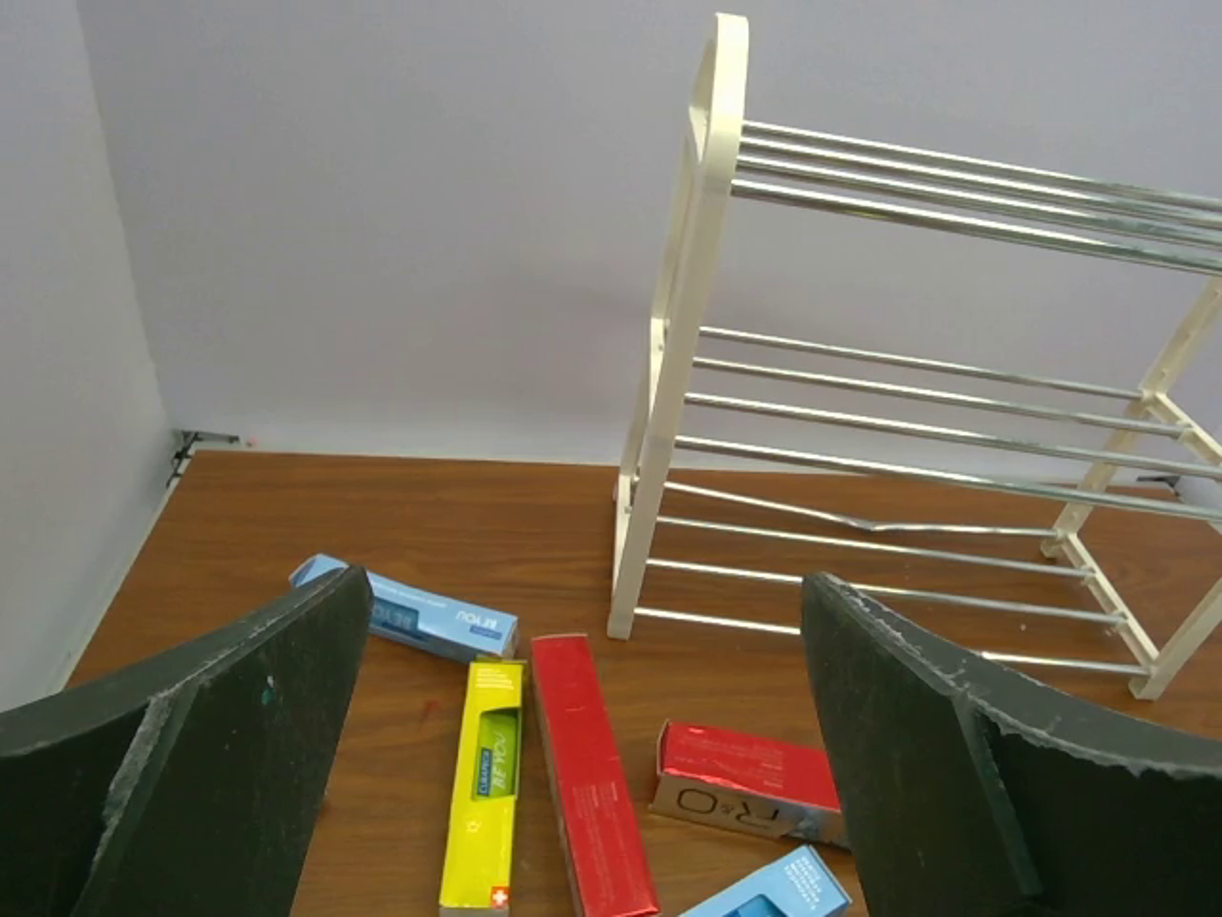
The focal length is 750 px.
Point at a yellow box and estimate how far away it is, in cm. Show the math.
Pixel: (482, 803)
Opposite edges: (455, 787), (516, 791)
Span in the image = √((516 - 455)² + (791 - 787)²) = 61 px
Actual span ≈ 3.7 cm
Depth = focal length × actual span / span in the image = 750 × 3.7 / 61 = 45.5 cm
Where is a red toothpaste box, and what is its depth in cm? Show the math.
Pixel: (600, 835)
Opposite edges: (553, 786), (622, 770)
Span in the image = √((622 - 553)² + (786 - 770)²) = 71 px
Actual span ≈ 4.1 cm
Depth = focal length × actual span / span in the image = 750 × 4.1 / 71 = 43.3 cm
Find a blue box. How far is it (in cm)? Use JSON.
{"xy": [451, 629], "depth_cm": 52.2}
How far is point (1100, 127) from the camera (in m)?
0.675
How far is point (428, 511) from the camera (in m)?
0.675
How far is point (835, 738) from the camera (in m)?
0.125
